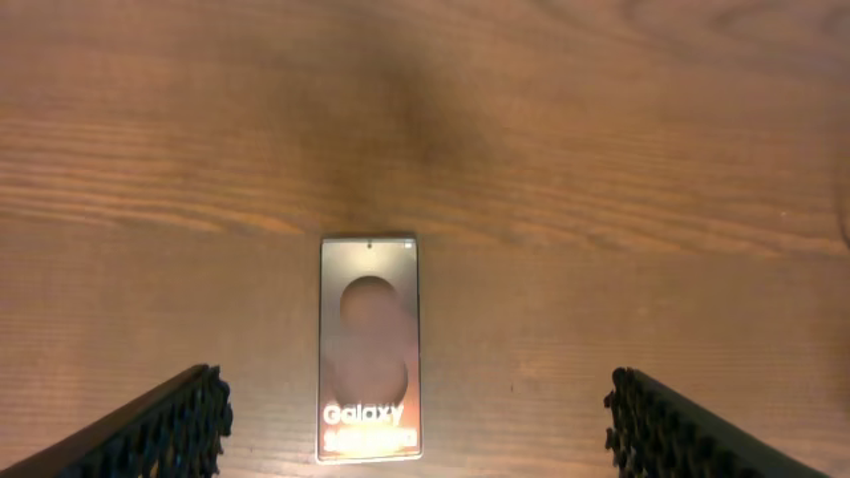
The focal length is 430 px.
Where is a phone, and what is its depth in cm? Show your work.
Location: (369, 384)
Edges: (319, 349), (419, 349)
Size in the image = 419 - 319 = 100 px
Actual size: about 7.5 cm
Depth = focal length * actual size / size in the image = 430 * 7.5 / 100 = 32.2 cm
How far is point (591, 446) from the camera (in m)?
0.347
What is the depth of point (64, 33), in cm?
33.7
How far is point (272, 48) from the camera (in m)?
0.361
